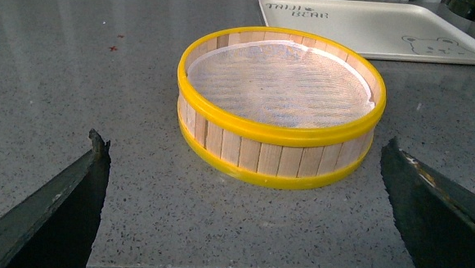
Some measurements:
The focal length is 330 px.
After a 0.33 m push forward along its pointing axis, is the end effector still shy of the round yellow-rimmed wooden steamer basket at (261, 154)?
No
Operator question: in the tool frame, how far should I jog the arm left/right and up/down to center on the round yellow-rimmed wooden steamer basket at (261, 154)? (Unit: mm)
Right: 33 mm and down: 120 mm
